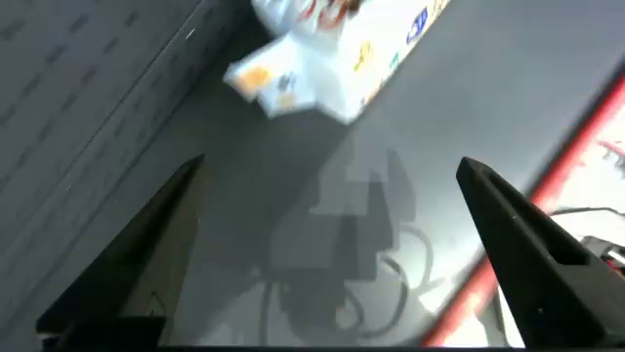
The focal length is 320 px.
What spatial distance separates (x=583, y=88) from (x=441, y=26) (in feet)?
0.367

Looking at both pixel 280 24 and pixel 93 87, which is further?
pixel 93 87

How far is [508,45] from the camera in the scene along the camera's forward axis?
0.249 meters

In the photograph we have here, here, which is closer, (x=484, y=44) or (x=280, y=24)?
(x=280, y=24)

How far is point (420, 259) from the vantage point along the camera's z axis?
0.242 metres

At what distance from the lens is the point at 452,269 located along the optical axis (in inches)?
9.29

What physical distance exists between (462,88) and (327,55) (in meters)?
0.123

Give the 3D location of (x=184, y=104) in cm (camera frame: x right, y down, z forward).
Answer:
(-12.3, -7.5, 31.1)

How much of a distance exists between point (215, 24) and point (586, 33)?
295 mm

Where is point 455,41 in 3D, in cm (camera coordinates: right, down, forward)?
(11.6, -11.3, 26.1)

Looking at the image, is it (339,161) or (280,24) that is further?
(339,161)

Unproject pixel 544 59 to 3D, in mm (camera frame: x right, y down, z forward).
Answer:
(174, -92, 241)

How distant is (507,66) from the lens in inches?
9.71

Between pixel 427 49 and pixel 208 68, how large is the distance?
7.97 inches

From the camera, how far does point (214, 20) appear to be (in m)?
0.287

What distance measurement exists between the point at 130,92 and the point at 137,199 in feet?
0.337

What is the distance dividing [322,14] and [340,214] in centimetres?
14.7

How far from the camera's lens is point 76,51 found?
221mm

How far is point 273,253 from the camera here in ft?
0.890

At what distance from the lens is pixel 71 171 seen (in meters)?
0.261

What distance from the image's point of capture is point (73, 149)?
0.253 meters
